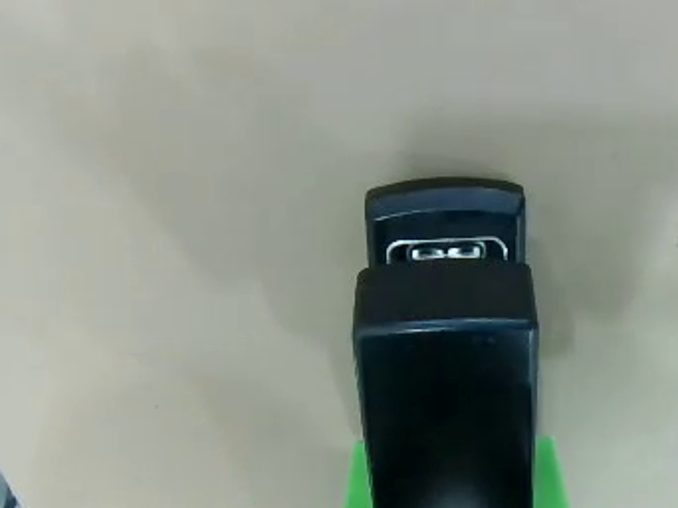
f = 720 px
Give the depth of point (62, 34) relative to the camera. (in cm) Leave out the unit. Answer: 15.9
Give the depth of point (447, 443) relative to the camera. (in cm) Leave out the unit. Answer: 10.3
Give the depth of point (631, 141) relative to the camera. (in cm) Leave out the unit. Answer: 13.6
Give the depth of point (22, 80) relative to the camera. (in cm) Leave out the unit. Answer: 16.5
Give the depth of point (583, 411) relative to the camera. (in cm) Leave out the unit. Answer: 15.5
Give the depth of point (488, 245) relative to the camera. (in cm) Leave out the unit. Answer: 12.6
